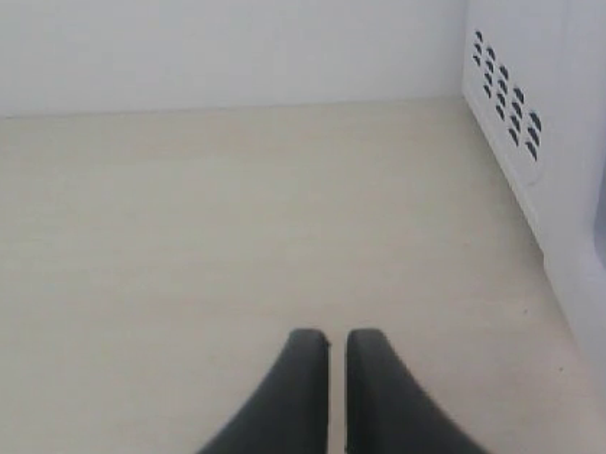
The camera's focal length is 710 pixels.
What's the depth to pixel <399, 65>? Reply in plain English.
Approximately 25.4 in.
Which of these two is further from the camera: pixel <38, 195>, pixel <569, 392>? Reply in plain English.
Pixel <38, 195>.
Camera-wise, pixel <77, 418> or pixel <84, 164>, which is closer? Reply in plain English.
That's pixel <77, 418>.
How much distance lies between pixel <38, 195> and pixel <77, 418>, point to point? Reply in plain English.
Approximately 9.8 in.
